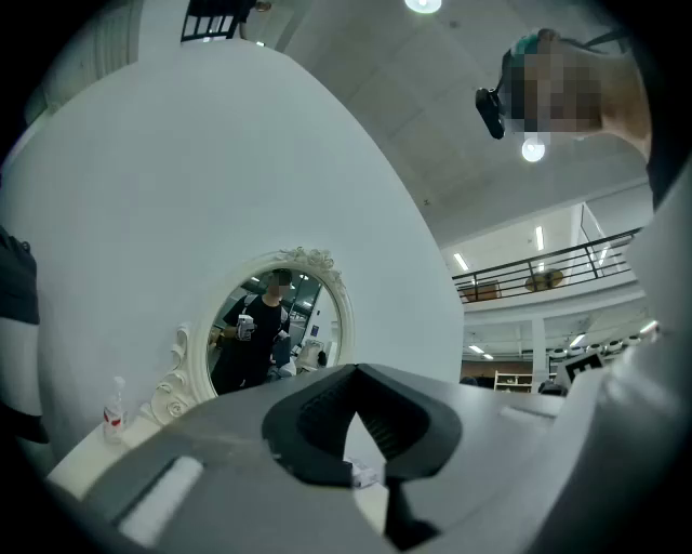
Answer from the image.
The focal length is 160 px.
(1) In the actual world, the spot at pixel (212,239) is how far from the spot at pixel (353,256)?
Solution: about 560 millimetres
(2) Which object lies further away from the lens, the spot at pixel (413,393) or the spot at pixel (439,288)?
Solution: the spot at pixel (439,288)
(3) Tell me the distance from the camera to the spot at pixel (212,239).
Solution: about 415 millimetres
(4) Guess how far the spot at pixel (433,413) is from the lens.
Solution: about 49 millimetres
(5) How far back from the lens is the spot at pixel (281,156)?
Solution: about 619 millimetres
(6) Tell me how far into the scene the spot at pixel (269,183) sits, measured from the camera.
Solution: about 561 millimetres
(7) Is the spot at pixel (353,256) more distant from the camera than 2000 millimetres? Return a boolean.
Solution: false
